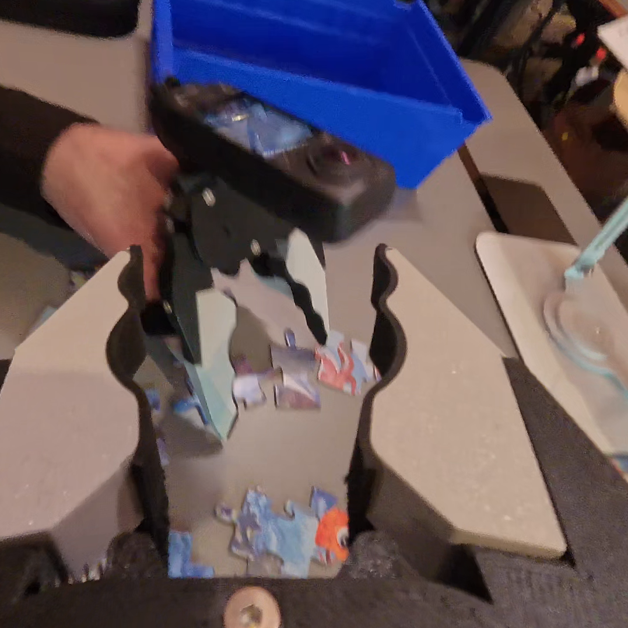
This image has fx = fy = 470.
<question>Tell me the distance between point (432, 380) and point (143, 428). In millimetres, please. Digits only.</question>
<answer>51</answer>
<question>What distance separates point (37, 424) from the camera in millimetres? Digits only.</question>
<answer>71</answer>
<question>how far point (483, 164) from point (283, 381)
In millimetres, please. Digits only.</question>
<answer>422</answer>
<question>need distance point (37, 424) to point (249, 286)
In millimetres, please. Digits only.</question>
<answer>299</answer>
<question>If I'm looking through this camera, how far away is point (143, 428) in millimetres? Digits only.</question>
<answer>74</answer>
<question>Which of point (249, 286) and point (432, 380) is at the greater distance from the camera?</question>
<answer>point (249, 286)</answer>
